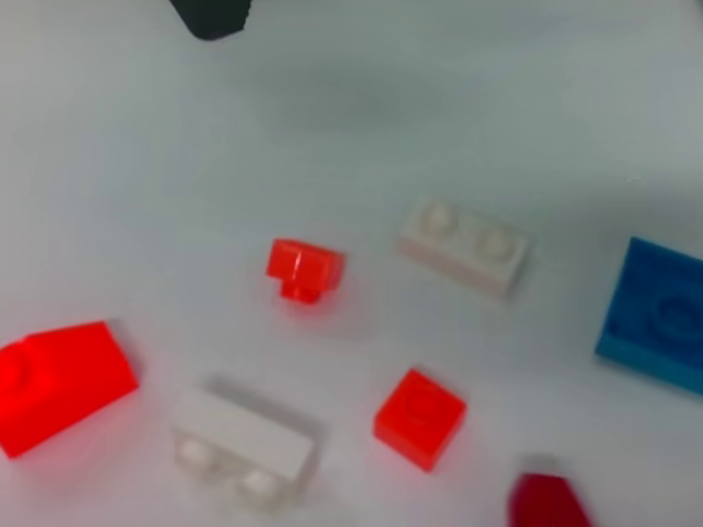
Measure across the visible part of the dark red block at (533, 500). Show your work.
Real span: about 1.6 cm
Edge pixels: (508, 500), (579, 500)
Span in the image = 579 - 508 = 71 px
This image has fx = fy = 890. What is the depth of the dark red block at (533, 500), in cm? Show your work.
Distance from the camera = focal length * real span / span in the image = 890 * 1.6 / 71 = 20.1 cm
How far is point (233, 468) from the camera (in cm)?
19.2
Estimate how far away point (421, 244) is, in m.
0.229
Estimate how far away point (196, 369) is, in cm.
21.4
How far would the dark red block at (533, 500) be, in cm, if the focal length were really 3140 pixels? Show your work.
Distance from the camera = focal length * real span / span in the image = 3140 * 1.6 / 71 = 70.8 cm
